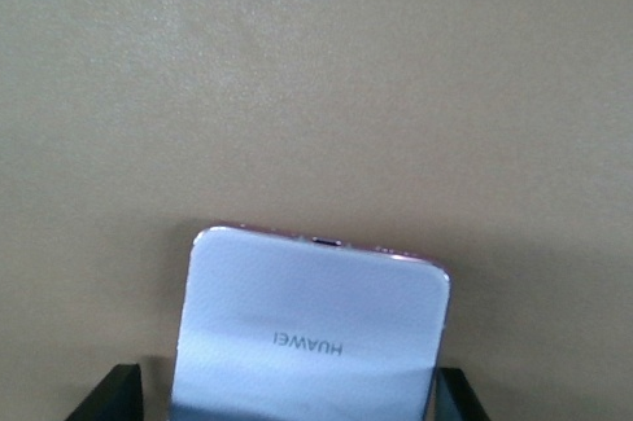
### In a straight line, how far is the pale lilac-white phone from the fingertips?
It measures 33 millimetres.

